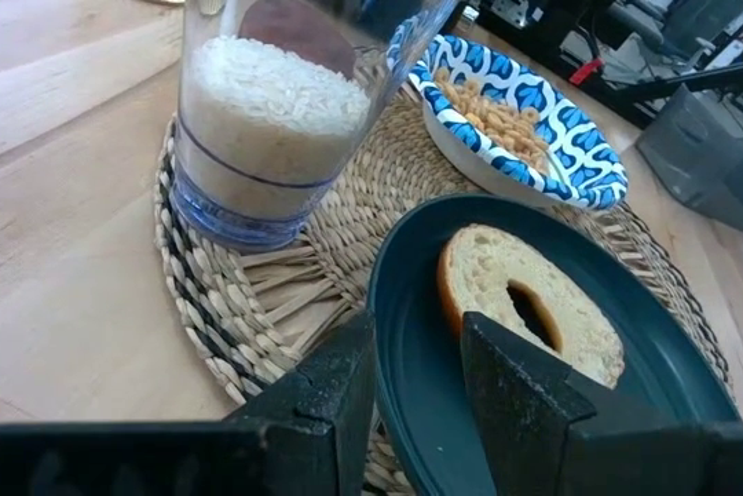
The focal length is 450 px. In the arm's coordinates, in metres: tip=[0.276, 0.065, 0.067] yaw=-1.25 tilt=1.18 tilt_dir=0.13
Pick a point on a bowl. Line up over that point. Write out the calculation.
Bowl: pixel (475, 153)
Going straight down, the gripper lands at: (320, 443)
Gap right in the picture: about 0.065 m
Gap up in the picture: about 0.166 m
Picture right, in the arm's axes = (cos(yaw), sin(yaw)) = (cos(-1.25), sin(-1.25)) = (0.315, -0.949)
Picture up, in the arm's axes = (-sin(yaw), cos(yaw)) = (0.949, 0.315)
Move = gap right * picture right + gap up * picture up = 0.065 * (0.315, -0.949) + 0.166 * (0.949, 0.315) = (0.178, -0.009) m
Goal = tip + move = (0.276, 0.065) + (0.178, -0.009) = (0.454, 0.056) m
Length of the move = sqrt(0.178^2 + (-0.009)^2) = 0.178 m
Lined up to begin with (within 0.02 m)? 0.178 >= 0.02, so no
